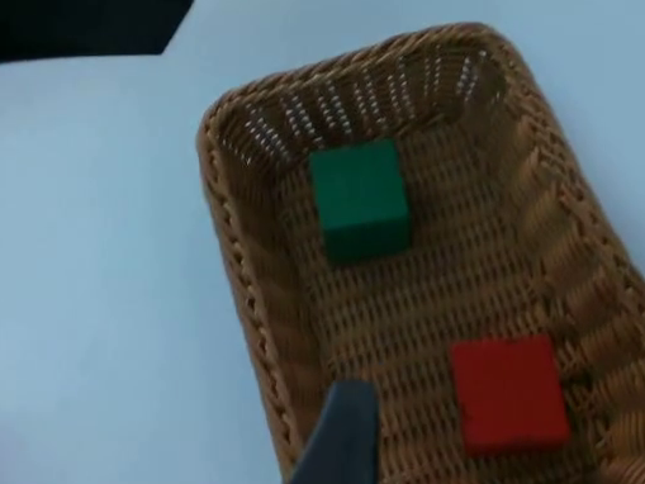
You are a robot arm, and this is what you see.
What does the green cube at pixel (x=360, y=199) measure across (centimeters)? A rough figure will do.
About 5 cm.
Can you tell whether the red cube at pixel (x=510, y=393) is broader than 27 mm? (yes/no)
Yes.
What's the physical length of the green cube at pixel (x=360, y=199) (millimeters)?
About 68 mm.
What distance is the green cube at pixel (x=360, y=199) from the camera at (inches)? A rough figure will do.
About 16 in.
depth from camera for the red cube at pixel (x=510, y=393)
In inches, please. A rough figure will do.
About 14 in.
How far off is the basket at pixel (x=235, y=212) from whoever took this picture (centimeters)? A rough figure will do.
About 42 cm.
